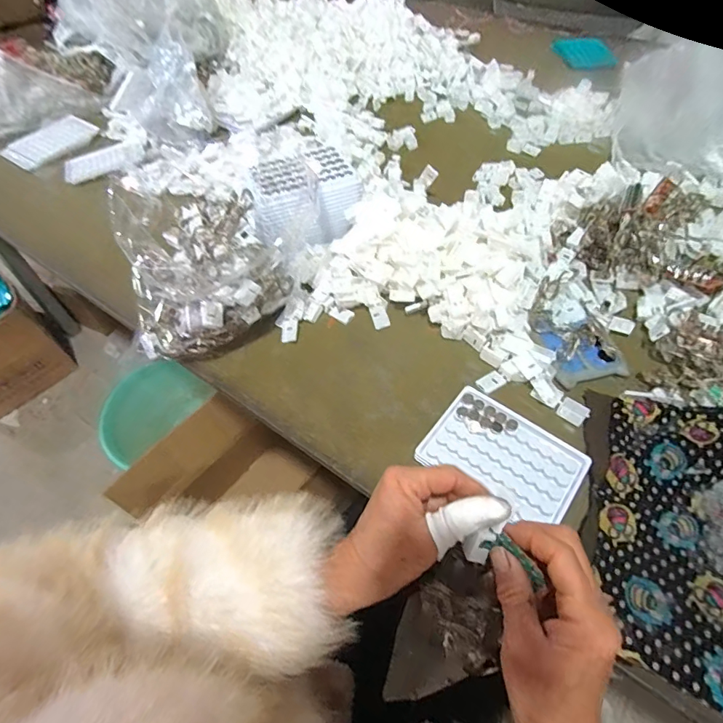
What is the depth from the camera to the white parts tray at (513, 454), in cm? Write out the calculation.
Edge pixels: (437, 420), (572, 503)
Physical span across the line of sight ≈ 14.7 cm
Apparent span = sqrt((572 - 437)^2 + (503 - 420)^2) = 158 px
Focal length ≈ 430 px
Distance = focal length * physical span / apparent span = 430 * 14.7 / 158 = 40.0 cm
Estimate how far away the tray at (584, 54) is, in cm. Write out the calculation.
Edge pixels: (553, 52), (612, 52)
Physical span across the line of sight ≈ 13.3 cm
Apparent span = 612 - 553 = 59 px
Distance = focal length * physical span / apparent span = 430 * 13.3 / 59 = 96.9 cm
